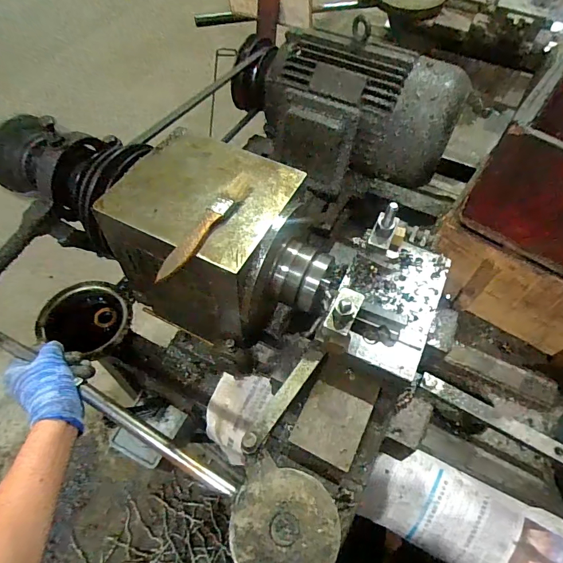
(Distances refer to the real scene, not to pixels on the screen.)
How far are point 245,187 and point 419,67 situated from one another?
0.37 meters

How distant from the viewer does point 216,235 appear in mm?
383

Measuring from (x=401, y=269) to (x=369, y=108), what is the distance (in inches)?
10.35

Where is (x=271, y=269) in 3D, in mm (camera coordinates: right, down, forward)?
(-11, -13, 429)

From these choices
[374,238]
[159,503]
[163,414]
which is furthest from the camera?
[159,503]

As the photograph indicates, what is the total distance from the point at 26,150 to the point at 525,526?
0.77 metres

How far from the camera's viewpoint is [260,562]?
35.0 centimetres

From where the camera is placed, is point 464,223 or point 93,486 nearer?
point 464,223

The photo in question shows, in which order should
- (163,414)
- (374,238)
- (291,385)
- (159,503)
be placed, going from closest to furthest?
1. (291,385)
2. (374,238)
3. (163,414)
4. (159,503)

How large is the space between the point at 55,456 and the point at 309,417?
255 millimetres

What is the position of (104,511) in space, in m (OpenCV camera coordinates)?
(-0.501, 0.651, 1.132)

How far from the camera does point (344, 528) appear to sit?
1.264ft

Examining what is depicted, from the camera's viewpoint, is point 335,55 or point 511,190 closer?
point 511,190

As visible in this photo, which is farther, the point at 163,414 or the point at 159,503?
the point at 159,503

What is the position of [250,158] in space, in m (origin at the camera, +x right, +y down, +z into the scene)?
(-0.035, -0.139, 0.452)

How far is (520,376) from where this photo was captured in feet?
1.65

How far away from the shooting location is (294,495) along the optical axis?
0.38m

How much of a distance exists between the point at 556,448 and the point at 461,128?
83.6 centimetres

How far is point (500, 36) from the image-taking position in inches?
36.96

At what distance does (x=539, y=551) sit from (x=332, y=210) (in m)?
0.55

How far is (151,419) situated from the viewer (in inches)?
24.60

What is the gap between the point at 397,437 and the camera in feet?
1.44

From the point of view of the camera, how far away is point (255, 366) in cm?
51.2
